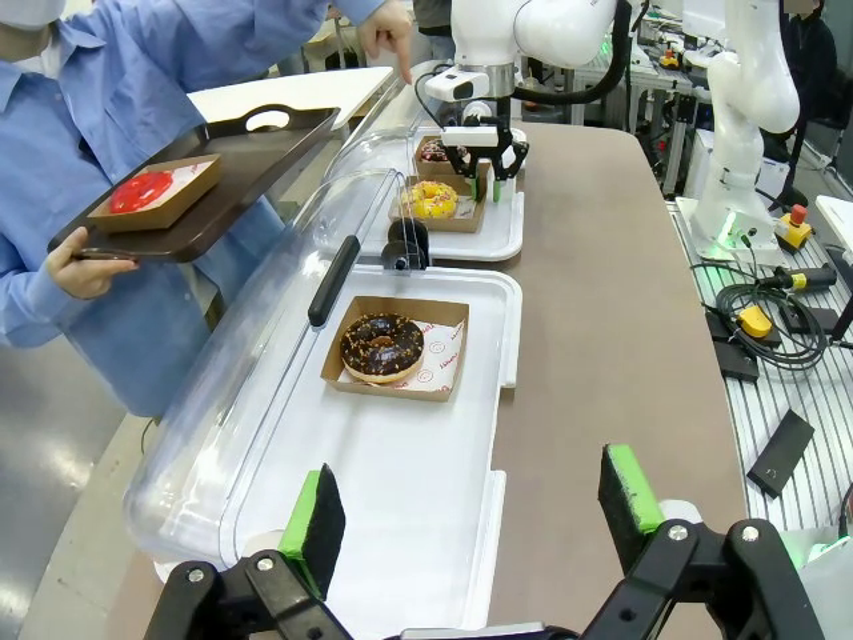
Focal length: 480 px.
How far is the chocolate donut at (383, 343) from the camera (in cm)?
54.4
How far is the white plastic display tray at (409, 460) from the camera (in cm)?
48.2
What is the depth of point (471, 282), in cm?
61.9
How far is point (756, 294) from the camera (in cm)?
78.7
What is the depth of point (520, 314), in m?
0.579
